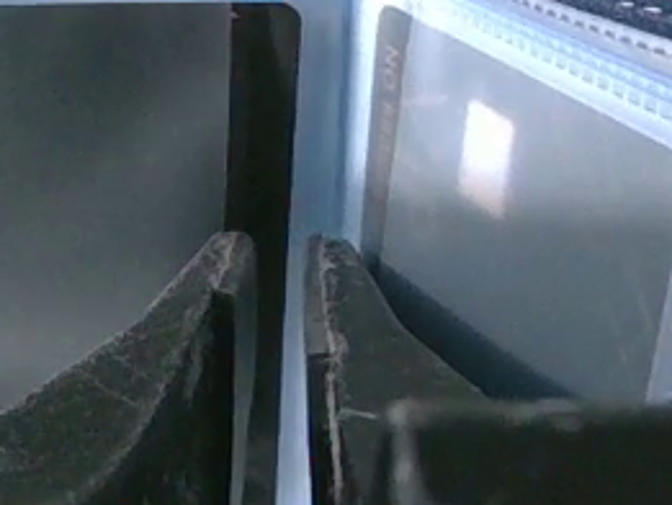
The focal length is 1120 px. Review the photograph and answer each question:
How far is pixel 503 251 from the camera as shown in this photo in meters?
0.120

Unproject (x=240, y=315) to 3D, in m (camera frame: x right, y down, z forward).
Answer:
(-0.011, 0.007, 0.134)

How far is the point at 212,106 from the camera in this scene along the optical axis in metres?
0.138

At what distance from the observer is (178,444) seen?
0.264 feet

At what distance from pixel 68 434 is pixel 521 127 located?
0.185 ft

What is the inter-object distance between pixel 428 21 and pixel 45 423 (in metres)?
0.064

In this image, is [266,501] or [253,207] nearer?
[253,207]

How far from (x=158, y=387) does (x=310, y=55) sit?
0.189ft

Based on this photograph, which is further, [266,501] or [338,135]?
[266,501]

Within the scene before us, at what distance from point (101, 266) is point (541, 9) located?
66mm

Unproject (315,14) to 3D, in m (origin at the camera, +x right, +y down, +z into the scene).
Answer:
(-0.003, -0.029, 0.134)

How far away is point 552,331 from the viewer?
0.116 metres

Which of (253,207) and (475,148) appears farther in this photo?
(253,207)

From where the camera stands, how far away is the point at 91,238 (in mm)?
144

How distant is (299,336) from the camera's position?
0.155 meters

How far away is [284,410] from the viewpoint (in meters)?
0.161

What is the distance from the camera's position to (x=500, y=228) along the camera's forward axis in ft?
0.395

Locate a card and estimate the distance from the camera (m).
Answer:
[263,153], 0.142 m
